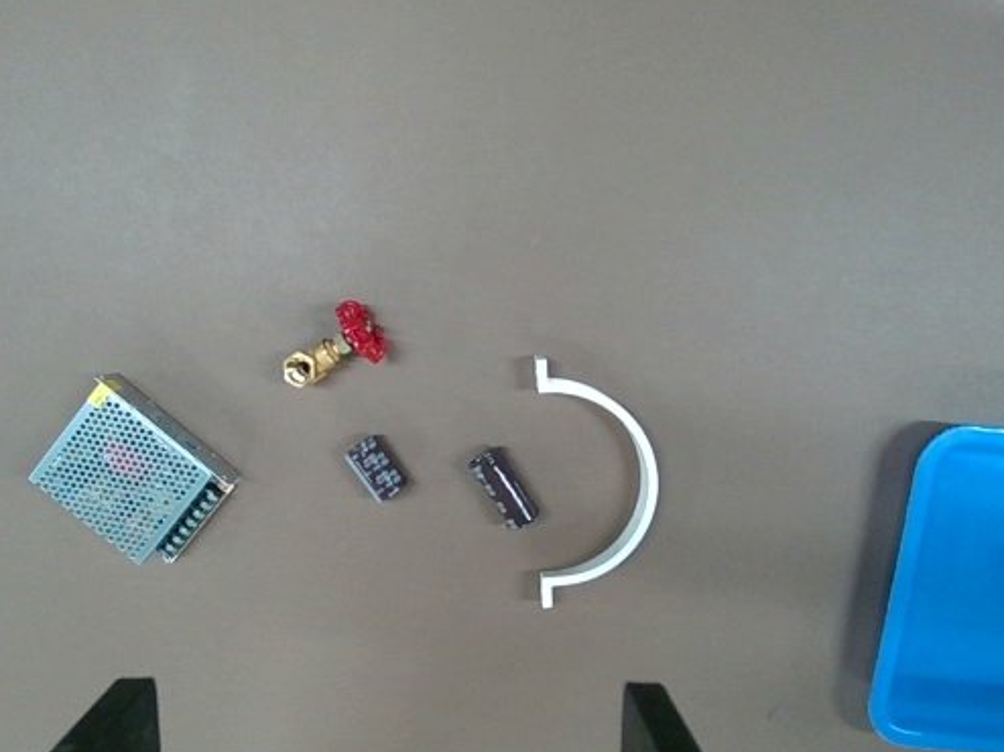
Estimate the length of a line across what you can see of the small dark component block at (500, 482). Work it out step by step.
Physical span ≈ 6.5 cm
Opposite edges: (483, 452), (524, 525)
Apparent span = √((524 - 483)² + (525 - 452)²) = 84 px
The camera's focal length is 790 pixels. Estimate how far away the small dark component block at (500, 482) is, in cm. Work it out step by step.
Depth = focal length · physical span / apparent span = 790 · 6.5 / 84 = 61.1 cm
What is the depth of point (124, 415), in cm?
59.4
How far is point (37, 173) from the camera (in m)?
0.60
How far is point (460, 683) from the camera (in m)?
0.66
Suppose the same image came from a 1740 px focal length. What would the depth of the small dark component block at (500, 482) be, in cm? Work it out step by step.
Depth = focal length · physical span / apparent span = 1740 · 6.5 / 84 = 134.6 cm
